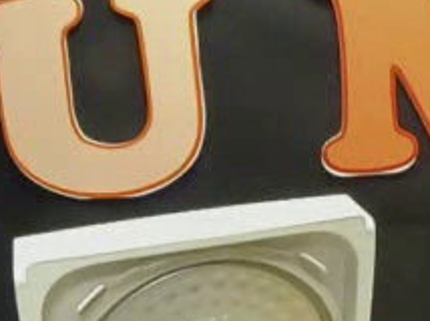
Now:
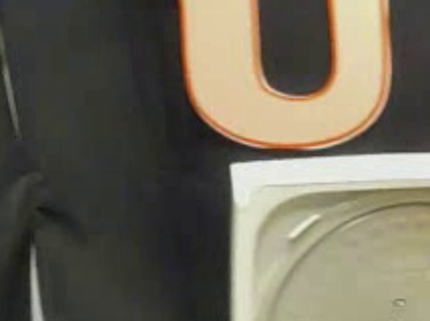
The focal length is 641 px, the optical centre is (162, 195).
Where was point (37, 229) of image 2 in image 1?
out of view
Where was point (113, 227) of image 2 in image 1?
out of view
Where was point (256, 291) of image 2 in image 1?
out of view
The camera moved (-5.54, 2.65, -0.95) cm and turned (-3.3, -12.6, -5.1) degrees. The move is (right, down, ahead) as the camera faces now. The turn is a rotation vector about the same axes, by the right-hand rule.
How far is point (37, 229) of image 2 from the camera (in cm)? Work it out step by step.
Match in image 1: out of view, so can't triangulate
Depth by eye ≈ 109.5 cm
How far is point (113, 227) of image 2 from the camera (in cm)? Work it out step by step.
Match in image 1: out of view, so can't triangulate
Depth by eye ≈ 105.3 cm
